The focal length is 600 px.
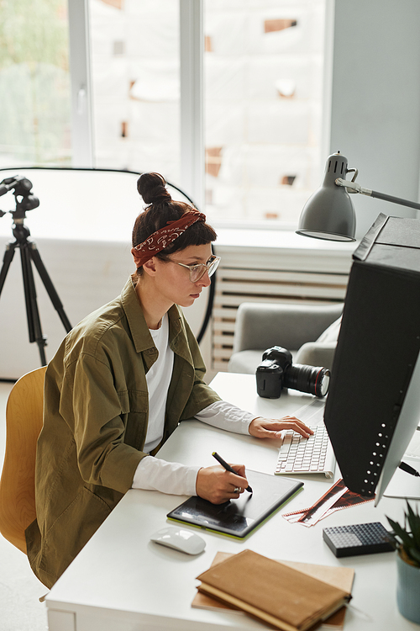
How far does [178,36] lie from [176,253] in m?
2.59

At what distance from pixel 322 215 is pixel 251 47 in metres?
2.50

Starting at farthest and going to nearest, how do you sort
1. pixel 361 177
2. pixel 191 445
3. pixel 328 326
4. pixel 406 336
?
pixel 361 177
pixel 328 326
pixel 191 445
pixel 406 336

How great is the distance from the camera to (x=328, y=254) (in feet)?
10.3

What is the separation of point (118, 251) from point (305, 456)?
236cm

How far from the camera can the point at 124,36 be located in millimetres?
3551

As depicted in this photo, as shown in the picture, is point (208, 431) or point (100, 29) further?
point (100, 29)

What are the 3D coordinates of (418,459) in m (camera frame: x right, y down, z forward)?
(0.45, 0.31, 1.28)

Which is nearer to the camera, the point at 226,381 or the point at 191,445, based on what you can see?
the point at 191,445

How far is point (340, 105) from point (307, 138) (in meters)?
0.35

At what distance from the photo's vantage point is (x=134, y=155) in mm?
3701

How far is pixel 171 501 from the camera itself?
1.07 m

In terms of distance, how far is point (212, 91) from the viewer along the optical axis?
3545 millimetres

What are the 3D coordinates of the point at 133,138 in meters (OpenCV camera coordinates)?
(-0.48, -1.09, 3.69)

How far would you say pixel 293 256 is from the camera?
10.5 ft

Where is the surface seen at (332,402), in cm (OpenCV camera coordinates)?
(19, 13, 90)

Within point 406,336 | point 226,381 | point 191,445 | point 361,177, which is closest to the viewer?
point 406,336

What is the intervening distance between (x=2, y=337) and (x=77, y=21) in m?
1.94

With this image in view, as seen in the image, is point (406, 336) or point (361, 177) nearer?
point (406, 336)

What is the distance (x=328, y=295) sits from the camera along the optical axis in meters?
3.18

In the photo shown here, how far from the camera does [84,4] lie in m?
3.49

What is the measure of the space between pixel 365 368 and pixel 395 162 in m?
2.64

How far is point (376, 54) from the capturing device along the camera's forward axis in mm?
3092
